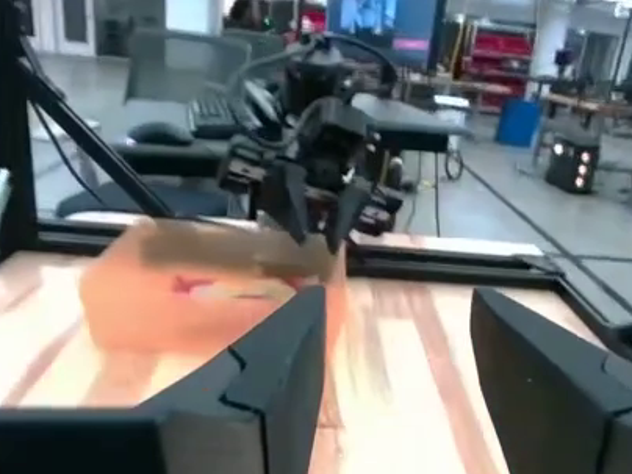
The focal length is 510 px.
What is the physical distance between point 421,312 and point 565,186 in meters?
4.58

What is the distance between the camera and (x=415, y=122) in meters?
1.14

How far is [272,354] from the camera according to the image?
7.5cm

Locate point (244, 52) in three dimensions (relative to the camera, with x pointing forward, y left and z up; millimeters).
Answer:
(1849, 256, 672)

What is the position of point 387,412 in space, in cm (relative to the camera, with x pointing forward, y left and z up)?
(44.6, -6.3, -15.3)

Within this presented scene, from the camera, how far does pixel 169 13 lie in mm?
4521

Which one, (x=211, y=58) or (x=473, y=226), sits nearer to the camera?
(x=211, y=58)

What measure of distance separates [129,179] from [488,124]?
5.28 meters

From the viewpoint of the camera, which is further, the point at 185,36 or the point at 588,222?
the point at 588,222

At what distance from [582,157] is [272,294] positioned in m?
4.61

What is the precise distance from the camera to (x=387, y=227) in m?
0.54

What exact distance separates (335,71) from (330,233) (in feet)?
0.54

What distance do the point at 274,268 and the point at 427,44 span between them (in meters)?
0.52

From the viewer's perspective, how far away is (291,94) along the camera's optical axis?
1.699ft

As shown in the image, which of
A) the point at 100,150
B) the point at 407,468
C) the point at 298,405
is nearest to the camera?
the point at 298,405

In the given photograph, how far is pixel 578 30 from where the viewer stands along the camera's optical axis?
190.73 inches

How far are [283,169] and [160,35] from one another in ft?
5.39

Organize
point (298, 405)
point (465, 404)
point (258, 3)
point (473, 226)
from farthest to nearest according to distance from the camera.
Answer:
point (258, 3) → point (473, 226) → point (465, 404) → point (298, 405)

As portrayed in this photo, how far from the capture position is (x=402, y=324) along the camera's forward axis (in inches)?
23.06

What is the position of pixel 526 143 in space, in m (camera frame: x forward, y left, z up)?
(5.302, -2.273, 1.013)

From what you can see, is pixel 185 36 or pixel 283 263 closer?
pixel 283 263

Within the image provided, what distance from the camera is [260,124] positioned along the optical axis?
3.778 ft

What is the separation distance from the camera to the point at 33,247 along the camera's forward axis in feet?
2.22
